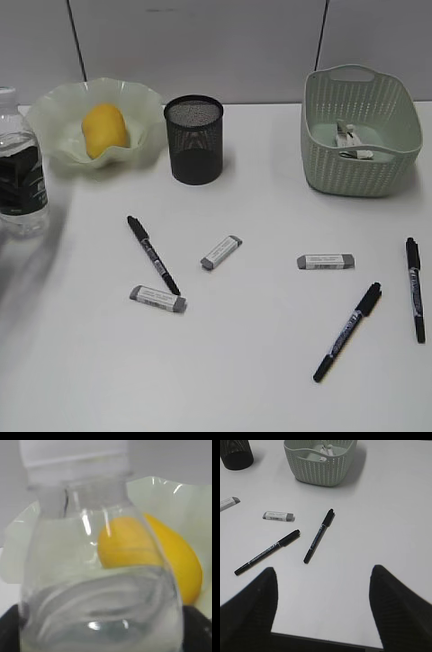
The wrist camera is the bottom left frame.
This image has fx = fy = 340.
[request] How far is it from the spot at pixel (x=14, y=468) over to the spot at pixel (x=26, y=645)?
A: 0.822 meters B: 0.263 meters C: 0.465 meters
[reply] B: 0.263 meters
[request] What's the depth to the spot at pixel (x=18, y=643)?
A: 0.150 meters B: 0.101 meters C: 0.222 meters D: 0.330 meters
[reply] B: 0.101 meters
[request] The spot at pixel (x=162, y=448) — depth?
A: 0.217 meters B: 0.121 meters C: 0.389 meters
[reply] C: 0.389 meters
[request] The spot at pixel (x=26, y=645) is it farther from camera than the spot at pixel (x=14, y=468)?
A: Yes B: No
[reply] B: No
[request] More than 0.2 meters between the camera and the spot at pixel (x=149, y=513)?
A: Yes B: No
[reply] A: Yes
